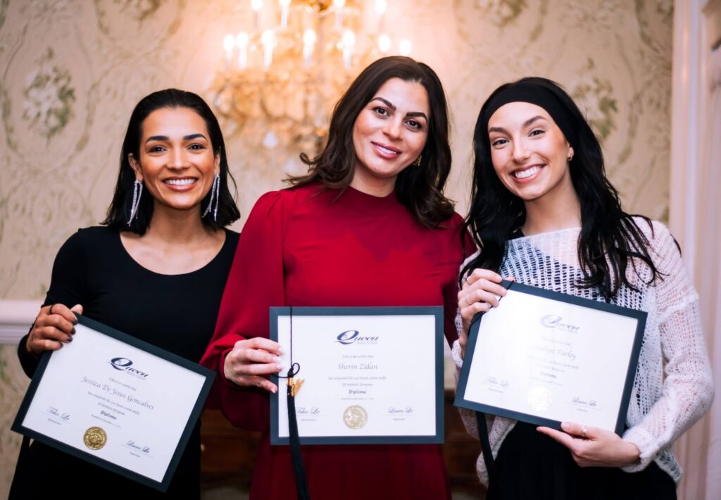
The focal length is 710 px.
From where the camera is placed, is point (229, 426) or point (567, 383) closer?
point (567, 383)

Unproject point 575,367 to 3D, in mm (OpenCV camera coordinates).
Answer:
(510, 280, 1681)

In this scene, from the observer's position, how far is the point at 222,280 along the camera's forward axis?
82.8 inches

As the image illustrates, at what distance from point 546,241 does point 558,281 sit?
127mm

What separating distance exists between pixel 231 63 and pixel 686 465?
2745mm

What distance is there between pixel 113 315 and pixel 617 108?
2620 mm

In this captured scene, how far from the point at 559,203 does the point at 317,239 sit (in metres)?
0.68

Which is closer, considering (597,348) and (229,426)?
(597,348)

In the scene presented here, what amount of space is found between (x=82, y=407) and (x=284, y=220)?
0.73 m

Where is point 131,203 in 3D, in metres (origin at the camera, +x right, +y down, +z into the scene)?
(-0.71, -0.14, 2.19)

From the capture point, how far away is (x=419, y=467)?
6.34 feet

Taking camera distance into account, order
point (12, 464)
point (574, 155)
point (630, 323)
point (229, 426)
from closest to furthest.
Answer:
1. point (630, 323)
2. point (574, 155)
3. point (229, 426)
4. point (12, 464)

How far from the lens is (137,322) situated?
1.99 metres

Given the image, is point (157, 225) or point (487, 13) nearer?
point (157, 225)

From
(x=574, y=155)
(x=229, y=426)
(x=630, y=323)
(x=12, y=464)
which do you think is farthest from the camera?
(x=12, y=464)

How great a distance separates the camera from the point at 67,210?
374cm

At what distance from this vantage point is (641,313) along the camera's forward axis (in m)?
1.65

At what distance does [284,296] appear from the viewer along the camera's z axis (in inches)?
77.3

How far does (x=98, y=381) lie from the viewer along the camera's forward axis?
6.06 ft

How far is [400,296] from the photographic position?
6.37ft

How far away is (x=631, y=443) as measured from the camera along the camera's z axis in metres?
1.62

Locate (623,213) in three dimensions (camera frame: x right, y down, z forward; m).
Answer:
(0.71, -0.10, 1.91)

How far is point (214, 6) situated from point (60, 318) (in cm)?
230
